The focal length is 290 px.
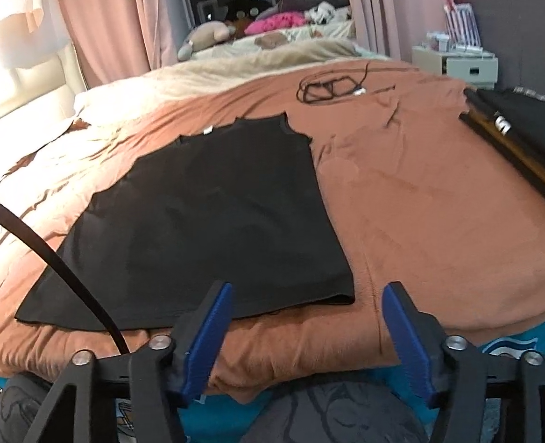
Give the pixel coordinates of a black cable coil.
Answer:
(330, 86)

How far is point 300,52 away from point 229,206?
39.16 inches

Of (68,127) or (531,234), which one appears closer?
(531,234)

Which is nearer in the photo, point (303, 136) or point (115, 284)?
point (115, 284)

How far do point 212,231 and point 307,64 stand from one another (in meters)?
1.001

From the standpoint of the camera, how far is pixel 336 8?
1.443 m

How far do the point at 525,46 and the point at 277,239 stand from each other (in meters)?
1.509

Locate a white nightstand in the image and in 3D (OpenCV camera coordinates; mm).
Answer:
[461, 65], at (898, -766, 1048)

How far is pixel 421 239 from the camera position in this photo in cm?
28.7

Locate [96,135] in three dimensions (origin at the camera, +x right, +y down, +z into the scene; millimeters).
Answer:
(-742, -346, 1016)

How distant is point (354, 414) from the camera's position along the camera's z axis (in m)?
0.199

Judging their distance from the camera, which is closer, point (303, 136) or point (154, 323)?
point (154, 323)

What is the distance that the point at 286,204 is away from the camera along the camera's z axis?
1.227 ft

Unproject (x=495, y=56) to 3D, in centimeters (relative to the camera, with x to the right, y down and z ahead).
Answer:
(115.5, -88.3, 101.5)

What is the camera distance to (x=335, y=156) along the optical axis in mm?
459

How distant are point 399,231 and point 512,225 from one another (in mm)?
146

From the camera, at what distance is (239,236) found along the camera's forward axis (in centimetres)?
35.2

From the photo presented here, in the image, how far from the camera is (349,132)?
524mm

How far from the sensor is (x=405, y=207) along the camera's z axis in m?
0.328
